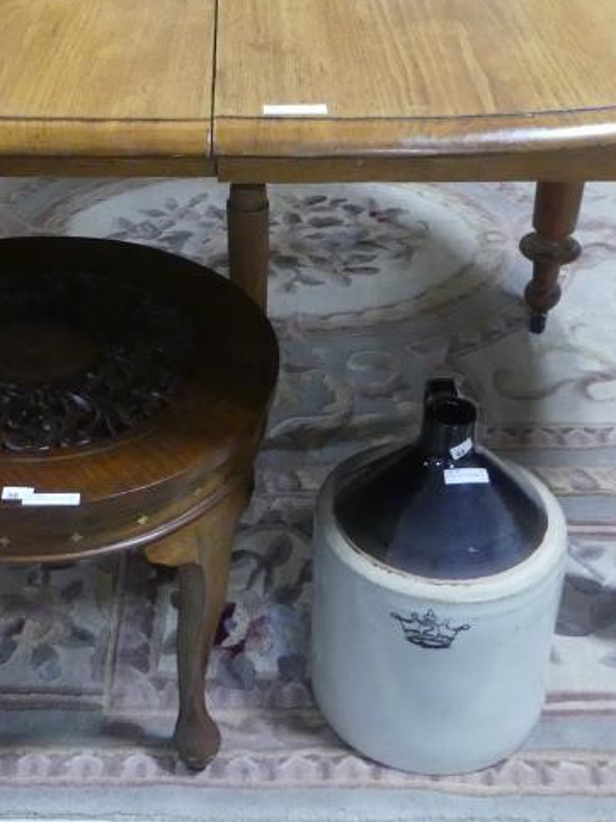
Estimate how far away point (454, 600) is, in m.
1.14
